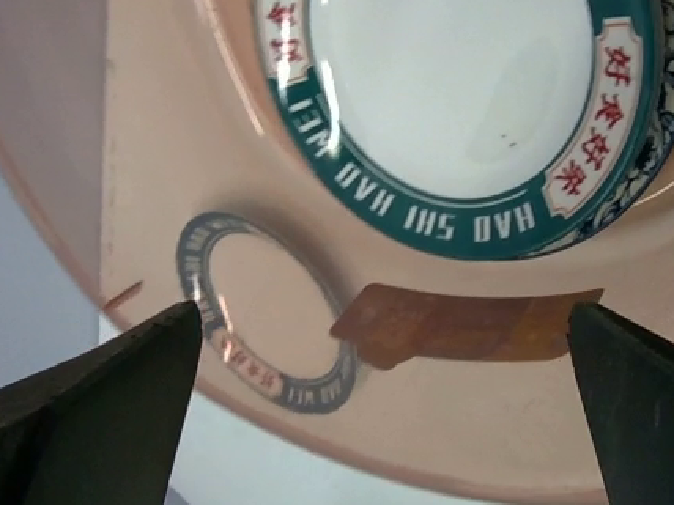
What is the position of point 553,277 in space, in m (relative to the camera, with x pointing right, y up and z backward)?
(0.125, -0.015, -0.350)

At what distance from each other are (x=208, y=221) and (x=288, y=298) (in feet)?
0.301

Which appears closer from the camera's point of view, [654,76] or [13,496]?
[13,496]

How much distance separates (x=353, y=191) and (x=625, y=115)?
0.149 m

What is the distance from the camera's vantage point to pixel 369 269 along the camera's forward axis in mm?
444

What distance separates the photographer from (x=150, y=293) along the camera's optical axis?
1.205 feet

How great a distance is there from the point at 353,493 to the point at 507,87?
0.474 metres

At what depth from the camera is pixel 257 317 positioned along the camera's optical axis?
0.559m

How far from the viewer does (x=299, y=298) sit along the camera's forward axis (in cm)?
50.4

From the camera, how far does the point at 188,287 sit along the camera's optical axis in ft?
1.935

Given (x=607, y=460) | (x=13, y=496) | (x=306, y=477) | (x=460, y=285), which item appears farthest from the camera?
(x=306, y=477)

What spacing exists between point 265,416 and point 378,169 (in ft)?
0.447

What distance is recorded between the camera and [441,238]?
12.21 inches

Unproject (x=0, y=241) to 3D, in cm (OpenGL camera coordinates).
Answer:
(-30.2, 1.1, -58.3)

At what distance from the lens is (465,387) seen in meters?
0.280

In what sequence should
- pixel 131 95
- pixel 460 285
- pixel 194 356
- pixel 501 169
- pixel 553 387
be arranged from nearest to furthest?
1. pixel 194 356
2. pixel 553 387
3. pixel 501 169
4. pixel 460 285
5. pixel 131 95

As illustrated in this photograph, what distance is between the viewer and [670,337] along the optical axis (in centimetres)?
32.3

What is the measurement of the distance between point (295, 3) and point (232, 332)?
1.199 feet

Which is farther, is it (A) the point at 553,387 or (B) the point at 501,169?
(B) the point at 501,169

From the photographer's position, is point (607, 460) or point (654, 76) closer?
point (607, 460)

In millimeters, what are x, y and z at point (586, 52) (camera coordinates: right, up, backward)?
(96, 77, -227)

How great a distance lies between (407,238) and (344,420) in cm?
9.7

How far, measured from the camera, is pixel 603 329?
4.86 inches
